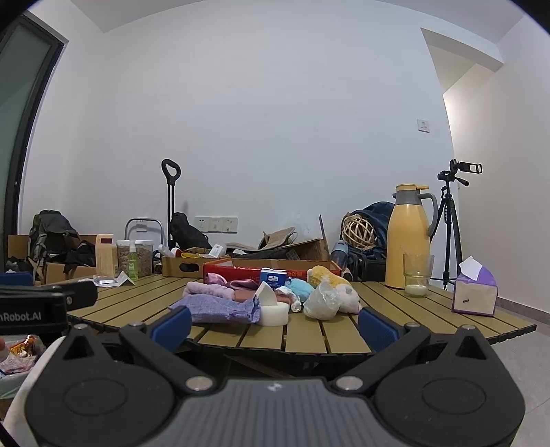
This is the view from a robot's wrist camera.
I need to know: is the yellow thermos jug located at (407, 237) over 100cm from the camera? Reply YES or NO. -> NO
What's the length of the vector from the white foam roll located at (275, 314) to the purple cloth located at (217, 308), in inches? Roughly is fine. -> approximately 4in
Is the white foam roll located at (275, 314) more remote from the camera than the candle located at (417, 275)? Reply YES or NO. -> NO
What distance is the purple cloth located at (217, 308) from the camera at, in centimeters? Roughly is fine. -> approximately 36cm
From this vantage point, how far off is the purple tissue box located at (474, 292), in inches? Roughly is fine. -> approximately 15in
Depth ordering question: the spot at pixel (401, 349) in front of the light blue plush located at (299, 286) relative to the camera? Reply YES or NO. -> YES
